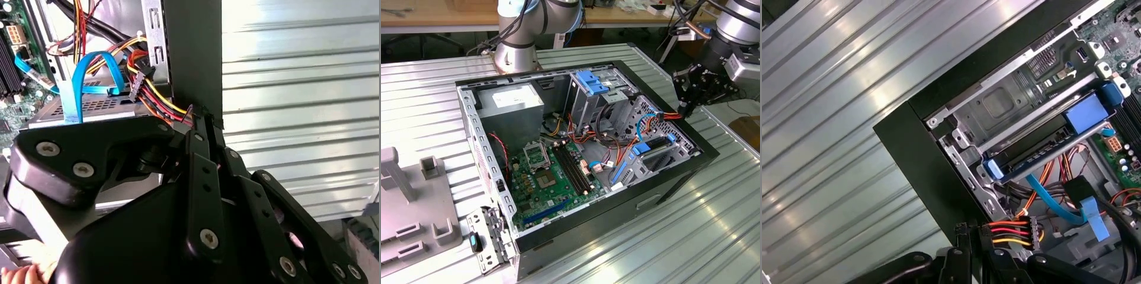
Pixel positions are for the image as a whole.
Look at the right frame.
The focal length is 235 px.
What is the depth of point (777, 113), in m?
0.384
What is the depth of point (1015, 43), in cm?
16.7
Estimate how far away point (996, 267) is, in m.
0.098
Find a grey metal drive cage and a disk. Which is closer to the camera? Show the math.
Grey metal drive cage: pixel (999, 106), depth ≈ 34.0 cm
Disk: pixel (1040, 148), depth ≈ 19.2 cm
Compare the depths: 19.2 < 34.0
Closer to the camera: disk
